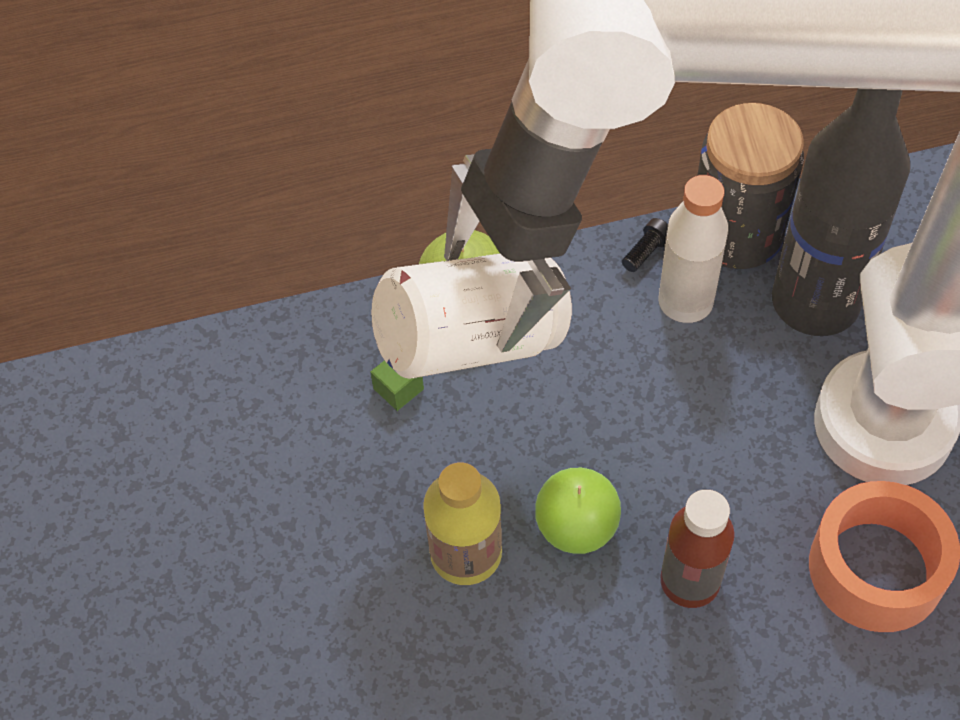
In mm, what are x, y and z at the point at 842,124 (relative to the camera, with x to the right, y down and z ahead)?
(262, -170, 1050)

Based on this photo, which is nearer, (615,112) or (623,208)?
(615,112)

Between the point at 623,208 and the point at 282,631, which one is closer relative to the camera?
the point at 282,631

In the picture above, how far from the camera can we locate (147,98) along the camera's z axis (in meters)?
2.38

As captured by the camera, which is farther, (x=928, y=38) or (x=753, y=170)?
(x=753, y=170)

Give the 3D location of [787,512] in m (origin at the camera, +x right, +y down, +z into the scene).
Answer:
(0.241, 0.120, 1.141)

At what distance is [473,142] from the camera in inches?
90.90

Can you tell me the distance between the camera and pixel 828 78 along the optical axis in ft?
2.70

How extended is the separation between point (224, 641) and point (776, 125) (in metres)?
0.59

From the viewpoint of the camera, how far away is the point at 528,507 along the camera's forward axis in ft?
3.77

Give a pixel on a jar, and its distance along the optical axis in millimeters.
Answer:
(456, 315), 996 millimeters

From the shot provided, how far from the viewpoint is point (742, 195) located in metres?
1.17

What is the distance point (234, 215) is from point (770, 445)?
127.0 cm

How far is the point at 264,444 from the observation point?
3.890 feet

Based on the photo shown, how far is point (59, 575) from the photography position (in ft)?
3.71

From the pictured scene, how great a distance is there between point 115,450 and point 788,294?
1.859 feet

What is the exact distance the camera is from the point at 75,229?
7.350ft

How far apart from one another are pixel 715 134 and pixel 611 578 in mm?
365
